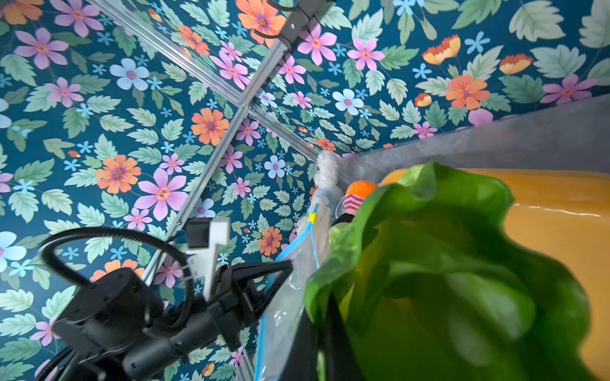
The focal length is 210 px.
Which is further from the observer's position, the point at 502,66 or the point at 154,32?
the point at 154,32

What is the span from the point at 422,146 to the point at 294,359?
56.5 cm

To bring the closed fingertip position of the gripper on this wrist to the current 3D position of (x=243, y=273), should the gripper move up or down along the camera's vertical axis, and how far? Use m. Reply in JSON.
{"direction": "down", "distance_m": 0.057}

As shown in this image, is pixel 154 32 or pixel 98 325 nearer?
pixel 98 325

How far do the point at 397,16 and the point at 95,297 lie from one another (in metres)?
0.51

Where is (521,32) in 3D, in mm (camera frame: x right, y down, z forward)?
(280, -193, 288)

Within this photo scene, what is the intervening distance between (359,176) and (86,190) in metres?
0.76

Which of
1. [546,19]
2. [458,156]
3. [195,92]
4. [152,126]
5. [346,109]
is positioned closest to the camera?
[546,19]

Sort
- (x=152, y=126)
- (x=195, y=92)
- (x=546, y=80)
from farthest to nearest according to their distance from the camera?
(x=195, y=92) → (x=152, y=126) → (x=546, y=80)

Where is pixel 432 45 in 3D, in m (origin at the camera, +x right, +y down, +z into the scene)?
(0.193, -0.215, 0.351)

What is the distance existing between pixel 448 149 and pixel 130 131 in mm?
845

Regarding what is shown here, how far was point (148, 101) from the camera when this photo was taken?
0.64m

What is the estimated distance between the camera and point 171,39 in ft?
2.06

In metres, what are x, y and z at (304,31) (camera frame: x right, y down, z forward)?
(-0.022, -0.287, 0.426)

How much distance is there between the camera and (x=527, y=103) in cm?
36.6

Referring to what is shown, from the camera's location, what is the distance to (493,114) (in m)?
0.41

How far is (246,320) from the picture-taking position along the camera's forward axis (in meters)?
0.27

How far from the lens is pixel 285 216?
864mm

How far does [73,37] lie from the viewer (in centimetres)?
55.5

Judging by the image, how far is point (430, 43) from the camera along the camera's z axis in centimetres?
34.9

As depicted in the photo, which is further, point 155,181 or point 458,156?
point 155,181

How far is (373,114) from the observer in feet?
1.82

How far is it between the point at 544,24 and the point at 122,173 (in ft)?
3.01

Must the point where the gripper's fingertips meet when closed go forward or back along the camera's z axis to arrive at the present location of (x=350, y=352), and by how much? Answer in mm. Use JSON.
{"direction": "back", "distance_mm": 36}

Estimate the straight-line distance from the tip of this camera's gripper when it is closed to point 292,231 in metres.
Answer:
0.80

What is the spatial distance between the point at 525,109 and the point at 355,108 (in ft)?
1.08

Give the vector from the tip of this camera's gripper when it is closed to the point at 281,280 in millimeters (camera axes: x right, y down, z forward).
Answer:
(-46, 72, 199)
